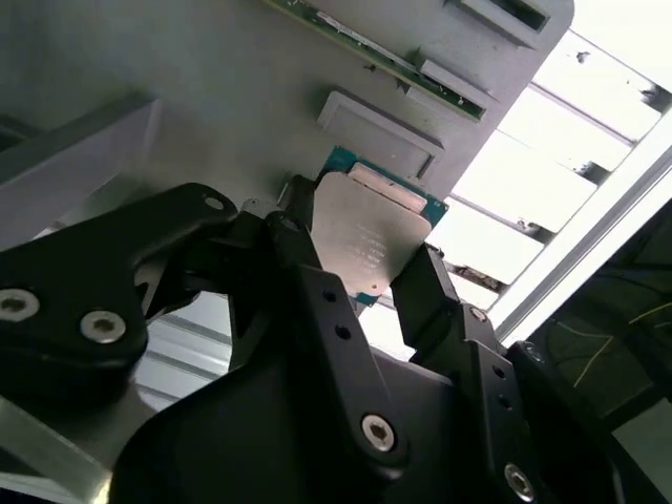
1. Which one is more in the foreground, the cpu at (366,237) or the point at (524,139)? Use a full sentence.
Comparing how far the cpu at (366,237) and the point at (524,139) are from the camera, the nearer is the cpu at (366,237).
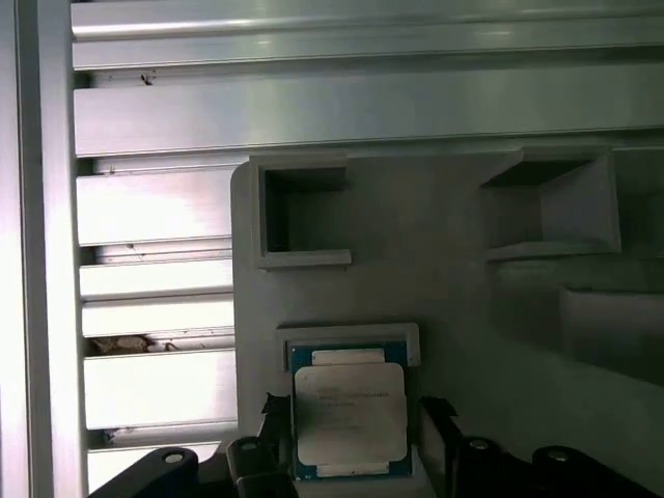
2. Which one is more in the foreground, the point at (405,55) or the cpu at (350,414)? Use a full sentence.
Comparing how far the point at (405,55) and the cpu at (350,414) are from the camera, the nearer is the cpu at (350,414).
